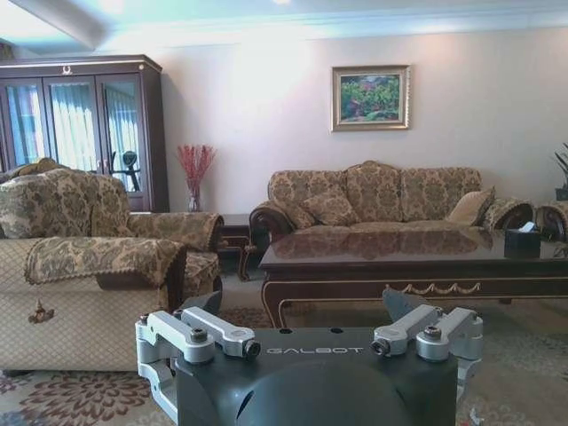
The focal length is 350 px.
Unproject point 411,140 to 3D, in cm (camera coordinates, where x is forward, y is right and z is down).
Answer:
(367.9, 132.2, -81.7)

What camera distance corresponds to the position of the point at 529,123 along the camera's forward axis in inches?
141.37

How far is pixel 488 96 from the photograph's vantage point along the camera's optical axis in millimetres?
3582

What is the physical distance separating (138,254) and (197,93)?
2.756m

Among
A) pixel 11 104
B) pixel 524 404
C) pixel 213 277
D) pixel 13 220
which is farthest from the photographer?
pixel 11 104

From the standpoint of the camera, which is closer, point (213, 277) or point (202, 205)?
point (213, 277)

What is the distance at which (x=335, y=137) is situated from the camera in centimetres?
371.7

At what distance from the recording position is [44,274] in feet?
4.684

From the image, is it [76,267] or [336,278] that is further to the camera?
[336,278]

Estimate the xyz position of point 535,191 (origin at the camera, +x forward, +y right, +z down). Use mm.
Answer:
(3662, 2635, -284)

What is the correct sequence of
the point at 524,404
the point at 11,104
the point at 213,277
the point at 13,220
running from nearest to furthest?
the point at 524,404 → the point at 13,220 → the point at 213,277 → the point at 11,104

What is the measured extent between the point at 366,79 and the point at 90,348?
3.348 metres

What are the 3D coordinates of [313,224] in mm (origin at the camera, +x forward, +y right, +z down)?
(3171, 251, 62)

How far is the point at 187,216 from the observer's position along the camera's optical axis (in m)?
2.431

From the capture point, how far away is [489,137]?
3.628 metres

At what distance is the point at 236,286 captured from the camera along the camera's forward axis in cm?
298.9

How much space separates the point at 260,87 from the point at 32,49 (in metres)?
2.455

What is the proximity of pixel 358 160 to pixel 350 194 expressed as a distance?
1.581ft

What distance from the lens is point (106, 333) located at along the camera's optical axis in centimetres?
161.1

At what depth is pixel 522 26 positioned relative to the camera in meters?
3.483

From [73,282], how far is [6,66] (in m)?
3.127

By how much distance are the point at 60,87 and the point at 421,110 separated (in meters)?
3.633
